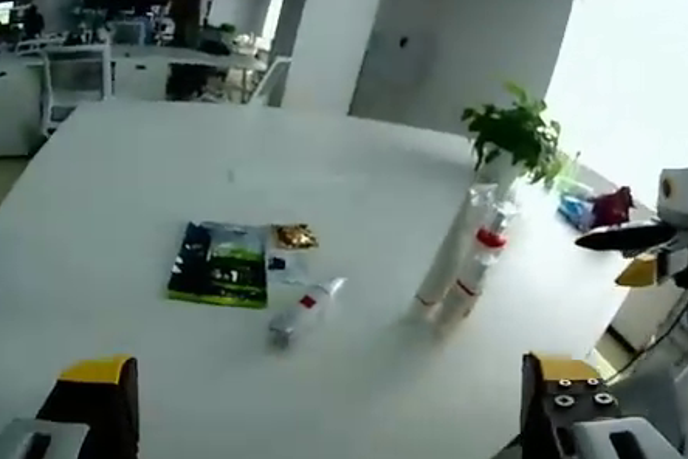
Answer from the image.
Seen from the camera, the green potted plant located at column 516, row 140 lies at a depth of 90.7 centimetres.
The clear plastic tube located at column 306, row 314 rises 2.9 centimetres from the table.
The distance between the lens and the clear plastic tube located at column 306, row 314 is 32.5 centimetres.
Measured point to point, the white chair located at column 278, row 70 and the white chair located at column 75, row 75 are 125.5 centimetres apart.
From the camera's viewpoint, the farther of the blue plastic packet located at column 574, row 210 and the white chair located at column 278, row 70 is the white chair.
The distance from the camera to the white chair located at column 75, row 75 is 130.2 centimetres.
